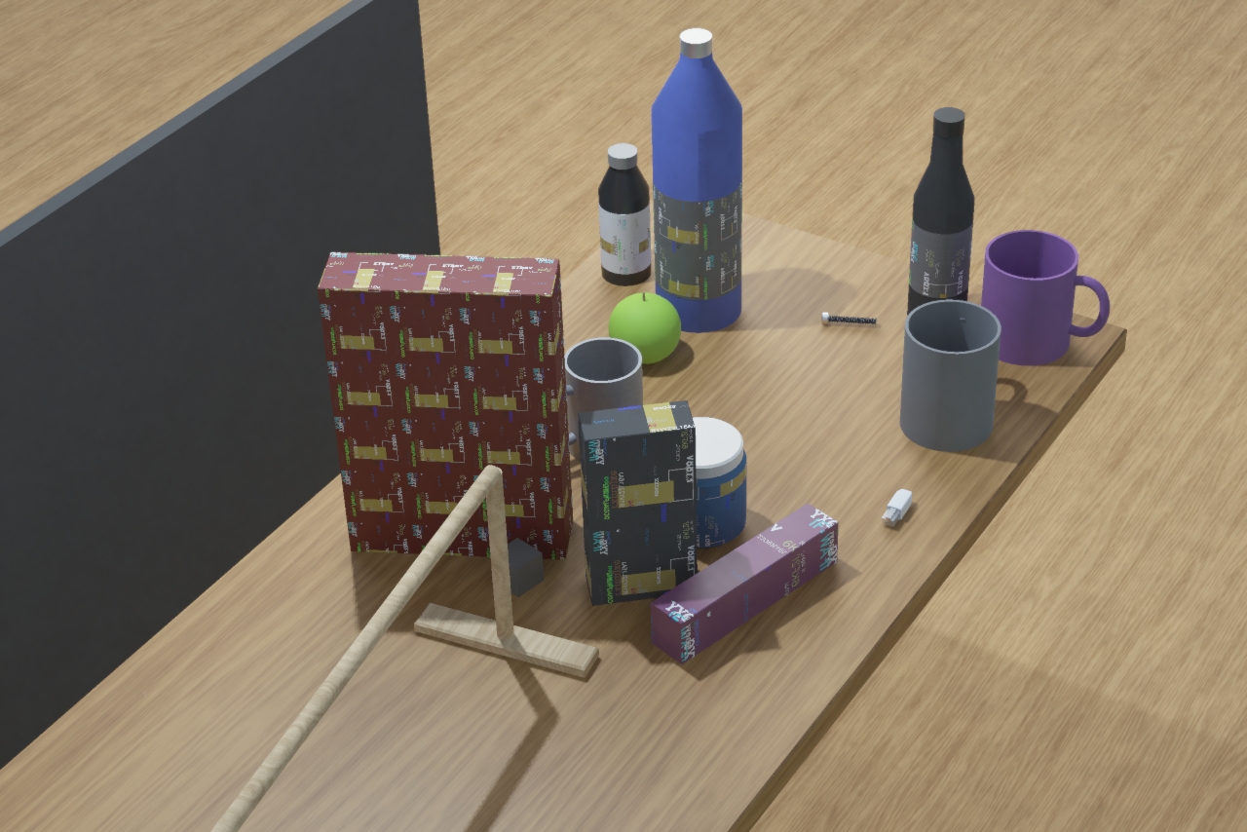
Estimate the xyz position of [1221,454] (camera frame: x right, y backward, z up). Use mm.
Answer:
(884, -3476, -57)

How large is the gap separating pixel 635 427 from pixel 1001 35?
279.7 cm

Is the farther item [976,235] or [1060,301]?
[976,235]

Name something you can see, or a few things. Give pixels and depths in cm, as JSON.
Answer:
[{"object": "bottle", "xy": [698, 190], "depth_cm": 227.1}]

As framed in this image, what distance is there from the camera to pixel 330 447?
279.0 cm

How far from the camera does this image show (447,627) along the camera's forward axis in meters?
2.007

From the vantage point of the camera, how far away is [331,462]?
9.191ft

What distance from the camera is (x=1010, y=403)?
7.419ft

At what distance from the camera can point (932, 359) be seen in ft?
7.043

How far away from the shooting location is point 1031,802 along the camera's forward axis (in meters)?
2.925

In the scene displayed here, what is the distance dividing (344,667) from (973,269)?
2.362 m

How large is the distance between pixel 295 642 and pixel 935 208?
75.4cm

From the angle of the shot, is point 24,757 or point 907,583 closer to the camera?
point 24,757

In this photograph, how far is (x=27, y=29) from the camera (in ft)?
15.341

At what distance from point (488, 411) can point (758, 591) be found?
278 millimetres

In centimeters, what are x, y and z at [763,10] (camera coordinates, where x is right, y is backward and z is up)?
(27.7, -465.6, 80.4)

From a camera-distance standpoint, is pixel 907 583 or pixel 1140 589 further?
pixel 1140 589

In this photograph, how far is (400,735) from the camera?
6.305ft
